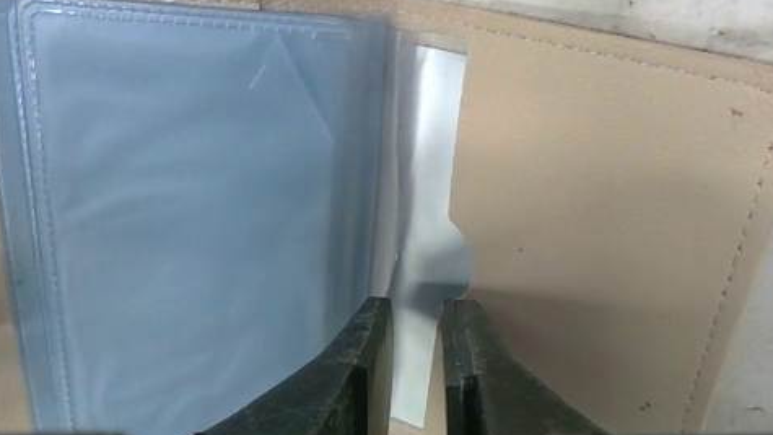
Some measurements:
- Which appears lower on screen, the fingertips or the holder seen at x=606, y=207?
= the fingertips
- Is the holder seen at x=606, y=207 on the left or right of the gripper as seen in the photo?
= right
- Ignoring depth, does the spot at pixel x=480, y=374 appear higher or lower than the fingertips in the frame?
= lower
